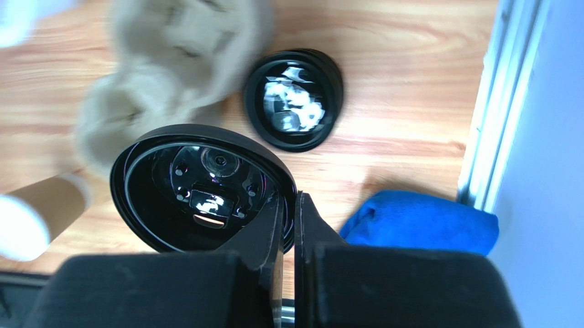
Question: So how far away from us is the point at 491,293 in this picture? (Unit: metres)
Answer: 0.031 m or so.

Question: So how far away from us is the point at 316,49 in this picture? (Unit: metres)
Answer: 0.309 m or so.

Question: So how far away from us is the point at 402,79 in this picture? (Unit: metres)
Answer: 0.308 m or so.

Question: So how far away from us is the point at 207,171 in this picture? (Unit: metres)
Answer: 0.143 m or so.

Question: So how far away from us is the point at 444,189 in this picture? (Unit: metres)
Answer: 0.347 m or so.

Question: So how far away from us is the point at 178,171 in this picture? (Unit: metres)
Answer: 0.142 m or so.

